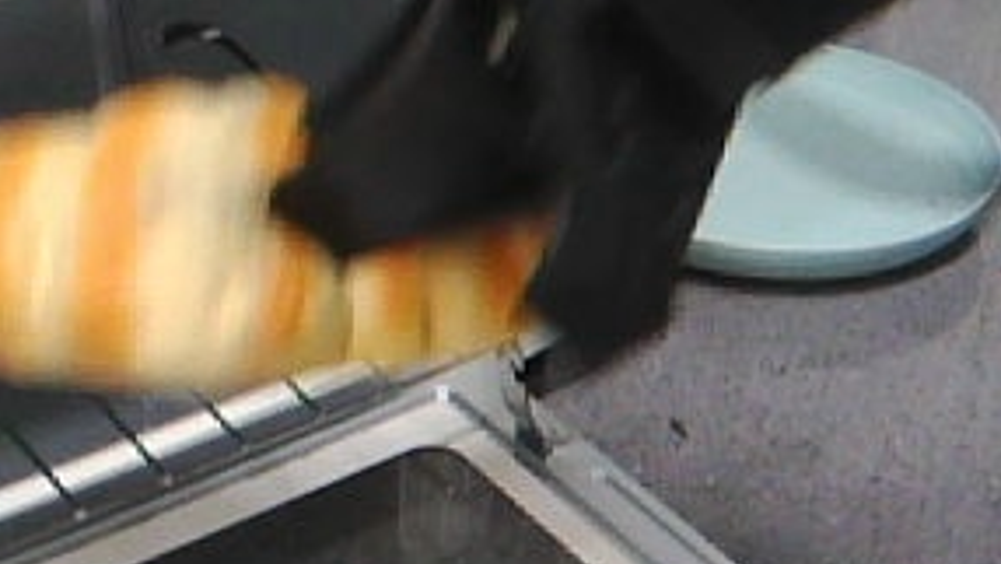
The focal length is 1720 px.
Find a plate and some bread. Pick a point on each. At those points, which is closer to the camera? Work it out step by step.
Plate: at (859, 166), depth ≈ 74.6 cm
Bread: at (96, 250), depth ≈ 33.4 cm
Comparison: 33.4 < 74.6
Closer to the camera: bread
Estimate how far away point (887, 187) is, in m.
0.733
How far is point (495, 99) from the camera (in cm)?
32.9
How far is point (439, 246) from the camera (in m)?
0.349
